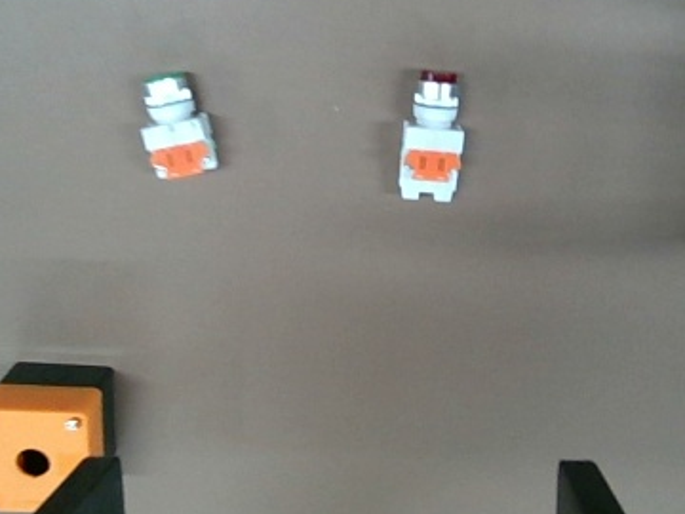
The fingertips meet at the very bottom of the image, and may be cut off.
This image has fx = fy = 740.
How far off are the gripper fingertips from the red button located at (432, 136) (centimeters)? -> About 32.7 cm straight-line.
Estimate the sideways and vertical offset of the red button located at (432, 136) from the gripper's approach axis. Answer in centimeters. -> It's 3.9 cm to the right and 9.0 cm up.
